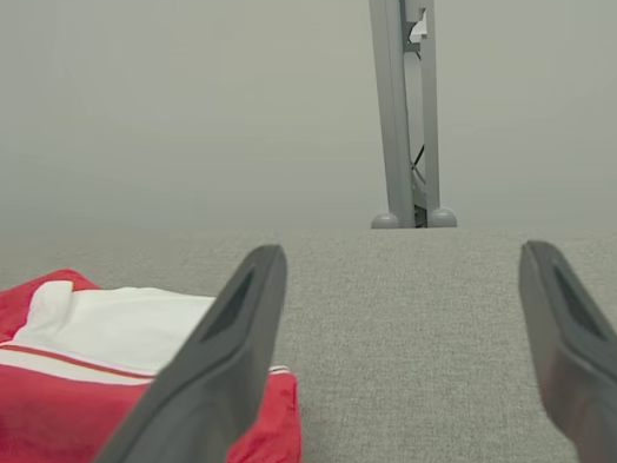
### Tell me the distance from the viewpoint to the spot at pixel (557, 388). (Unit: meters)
roughly 0.082 meters

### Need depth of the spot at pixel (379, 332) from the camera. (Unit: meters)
roughly 0.355 meters

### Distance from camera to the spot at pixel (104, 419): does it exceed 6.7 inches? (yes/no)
yes

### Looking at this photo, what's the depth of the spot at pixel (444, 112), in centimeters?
roughly 71.2 centimeters

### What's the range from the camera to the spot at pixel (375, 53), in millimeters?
roughly 695 millimeters

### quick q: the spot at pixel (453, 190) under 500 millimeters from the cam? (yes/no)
no

